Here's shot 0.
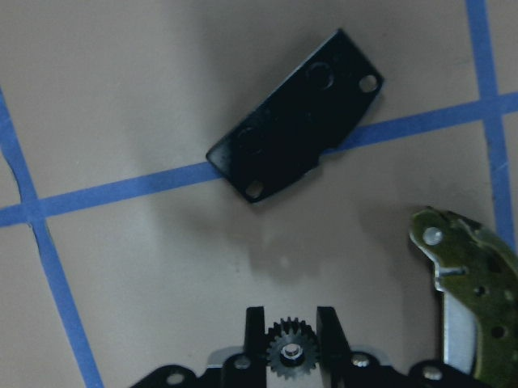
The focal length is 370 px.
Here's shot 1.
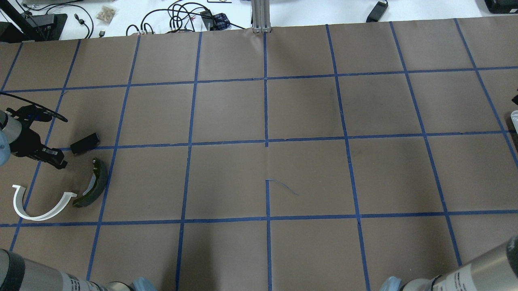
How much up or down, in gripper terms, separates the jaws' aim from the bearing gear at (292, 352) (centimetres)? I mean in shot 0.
down by 0.6 cm
